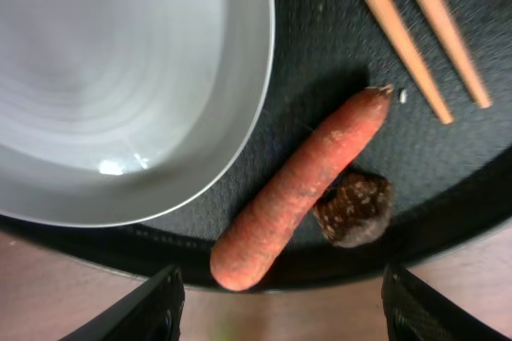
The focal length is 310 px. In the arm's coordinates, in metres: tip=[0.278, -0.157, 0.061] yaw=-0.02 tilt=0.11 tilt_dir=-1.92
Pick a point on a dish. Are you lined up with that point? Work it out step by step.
Dish: pixel (125, 80)
Where the gripper would land: (287, 179)
Offset right in the picture: about -0.072 m
Offset up in the picture: about 0.042 m
Picture right, in the arm's axes = (cos(yaw), sin(yaw)) = (cos(-0.02), sin(-0.02)) = (1.000, -0.020)
Picture up, in the arm's axes = (-sin(yaw), cos(yaw)) = (0.020, 1.000)
Move = offset right * picture right + offset up * picture up = -0.072 * (1.000, -0.020) + 0.042 * (0.020, 1.000) = (-0.071, 0.043) m
Target = tip + move = (0.278, -0.157) + (-0.071, 0.043) = (0.207, -0.114) m
Distance to move = sqrt((-0.071)^2 + 0.043^2) = 0.083 m
Lined up (within 0.02 m)? 0.083 >= 0.02, so no
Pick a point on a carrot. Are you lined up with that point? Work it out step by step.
Carrot: pixel (247, 249)
Where the gripper would land: (287, 179)
Offset right in the picture: about -0.019 m
Offset up in the picture: about -0.034 m
Picture right, in the arm's axes = (cos(yaw), sin(yaw)) = (cos(-0.02), sin(-0.02)) = (1.000, -0.020)
Picture up, in the arm's axes = (-sin(yaw), cos(yaw)) = (0.020, 1.000)
Move = offset right * picture right + offset up * picture up = -0.019 * (1.000, -0.020) + (-0.034) * (0.020, 1.000) = (-0.020, -0.034) m
Target = tip + move = (0.278, -0.157) + (-0.020, -0.034) = (0.258, -0.191) m
Distance to move = sqrt((-0.020)^2 + (-0.034)^2) = 0.039 m
Lined up (within 0.02 m)? 0.039 >= 0.02, so no
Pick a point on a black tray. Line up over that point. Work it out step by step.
Black tray: pixel (470, 170)
Where the gripper would land: (287, 179)
Offset right in the picture: about 0.093 m
Offset up in the picture: about -0.003 m
Picture right, in the arm's axes = (cos(yaw), sin(yaw)) = (cos(-0.02), sin(-0.02)) = (1.000, -0.020)
Picture up, in the arm's axes = (-sin(yaw), cos(yaw)) = (0.020, 1.000)
Move = offset right * picture right + offset up * picture up = 0.093 * (1.000, -0.020) + (-0.003) * (0.020, 1.000) = (0.093, -0.005) m
Target = tip + move = (0.278, -0.157) + (0.093, -0.005) = (0.371, -0.162) m
Distance to move = sqrt(0.093^2 + (-0.005)^2) = 0.093 m
Lined up before the move (within 0.02 m)? 0.093 >= 0.02, so no
